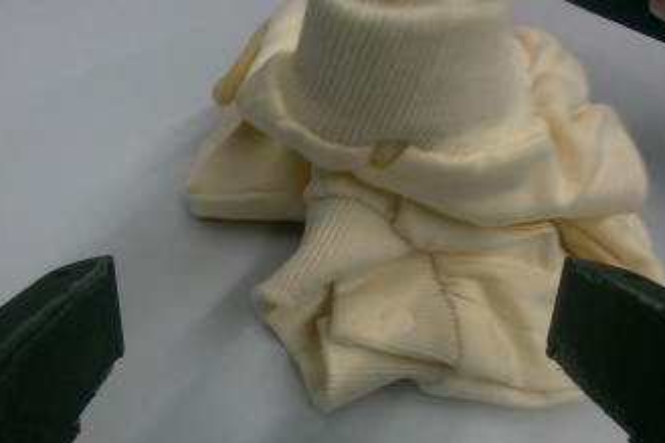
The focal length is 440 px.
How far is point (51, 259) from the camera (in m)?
0.145
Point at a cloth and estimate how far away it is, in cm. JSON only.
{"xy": [453, 176], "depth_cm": 9.7}
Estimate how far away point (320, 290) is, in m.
0.134
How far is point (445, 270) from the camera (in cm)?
13.1
